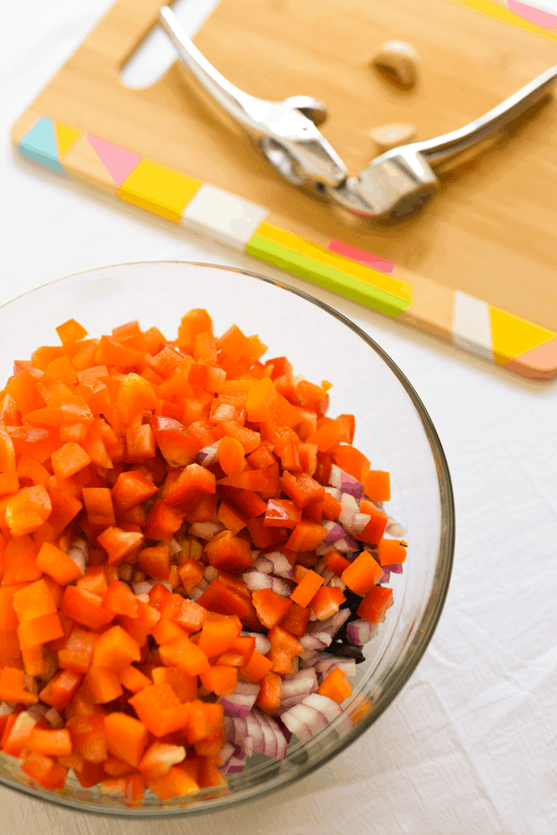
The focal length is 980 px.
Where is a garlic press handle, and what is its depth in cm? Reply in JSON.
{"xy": [266, 119], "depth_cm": 46.2}
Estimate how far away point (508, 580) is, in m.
0.410
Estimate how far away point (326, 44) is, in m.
0.517
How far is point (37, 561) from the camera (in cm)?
32.2
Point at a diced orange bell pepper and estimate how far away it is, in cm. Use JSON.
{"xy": [160, 709], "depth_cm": 31.3}
